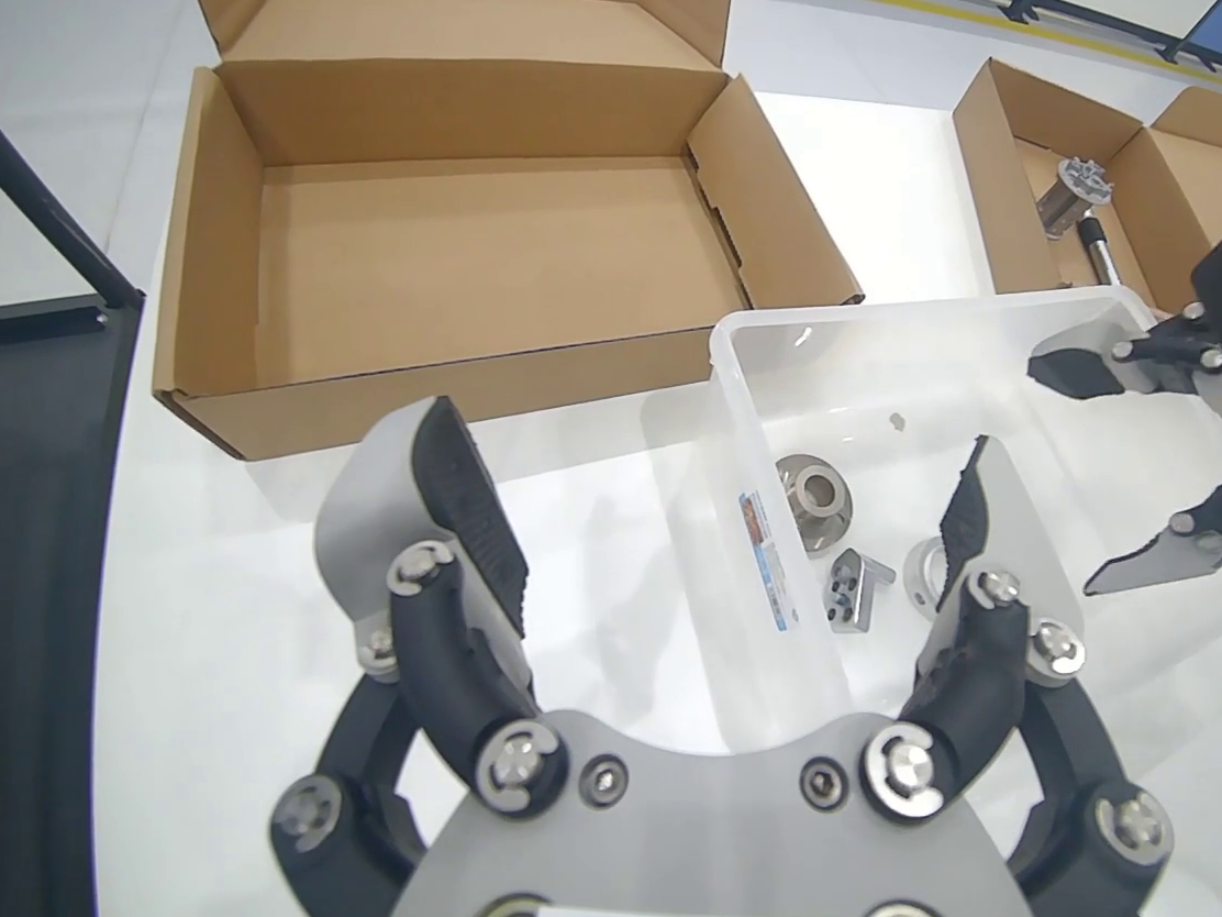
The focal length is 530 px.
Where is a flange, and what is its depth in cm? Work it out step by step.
Pixel: (814, 494)
Edges: (803, 454), (835, 544)
Size in pixels = √((835 - 803)² + (544 - 454)²) = 96 px
Physical size ≈ 5.4 cm
Distance = focal length · physical size / size in pixels = 530 · 5.4 / 96 = 29.8 cm
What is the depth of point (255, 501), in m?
0.243
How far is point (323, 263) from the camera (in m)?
0.305
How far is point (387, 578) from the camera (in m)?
0.084
